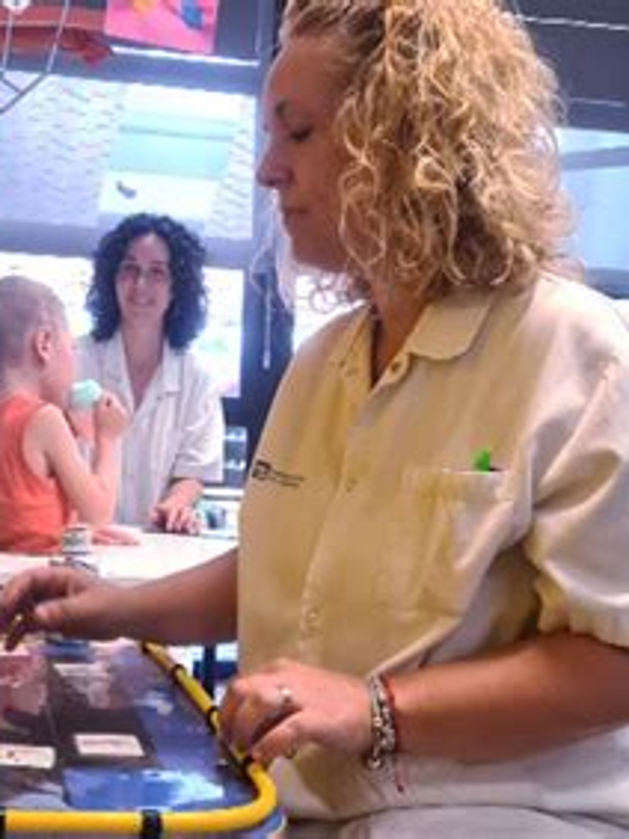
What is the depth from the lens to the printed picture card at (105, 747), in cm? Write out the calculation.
Edges: (75, 746), (142, 746)
Real span across the line of sight ≈ 5.4 cm
Span in pixels = 142 - 75 = 67 px
Focal length ≈ 1200 px
Depth = focal length · real span / span in pixels = 1200 · 5.4 / 67 = 96.7 cm
